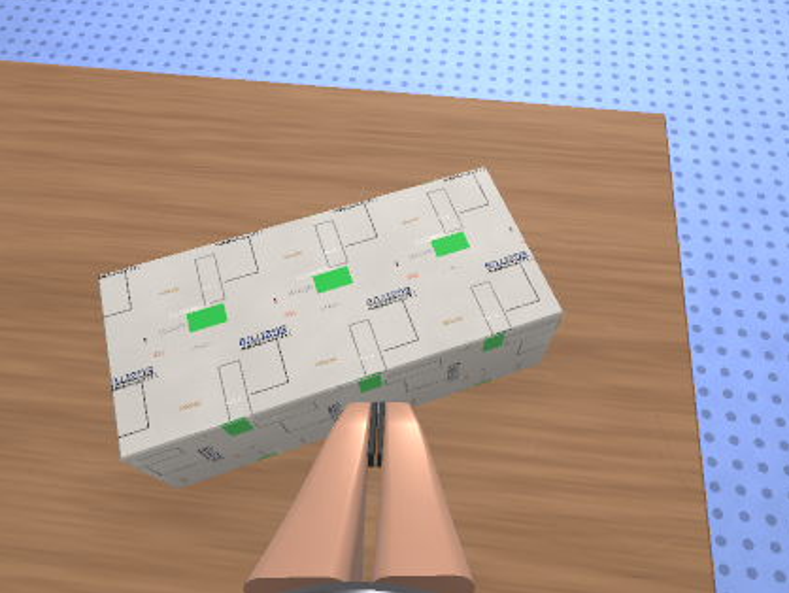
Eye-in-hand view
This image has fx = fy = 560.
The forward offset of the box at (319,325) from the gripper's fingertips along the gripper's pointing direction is sixty-two millimetres.
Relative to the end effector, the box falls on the left.
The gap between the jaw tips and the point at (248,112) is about two hundred sixty-three millimetres.
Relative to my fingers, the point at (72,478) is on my left.
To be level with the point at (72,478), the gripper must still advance forty-eight millimetres.
